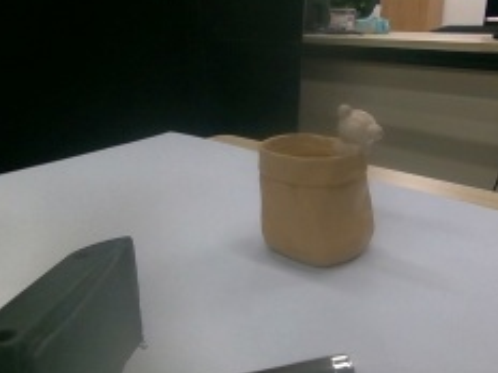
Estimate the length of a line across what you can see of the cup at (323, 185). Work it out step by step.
Physical size ~ 7.6 cm
Edge pixels: (260, 180), (369, 189)
Size in pixels = sqrt((369 - 260)**2 + (189 - 180)**2) = 109 px
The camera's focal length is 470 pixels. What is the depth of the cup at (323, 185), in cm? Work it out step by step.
Distance from the camera = focal length * physical size / size in pixels = 470 * 7.6 / 109 = 32.8 cm
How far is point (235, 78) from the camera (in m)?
1.438
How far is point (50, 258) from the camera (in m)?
0.342
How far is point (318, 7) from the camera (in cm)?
206.5
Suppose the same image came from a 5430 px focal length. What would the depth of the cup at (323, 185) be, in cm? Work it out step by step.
Distance from the camera = focal length * physical size / size in pixels = 5430 * 7.6 / 109 = 378.6 cm
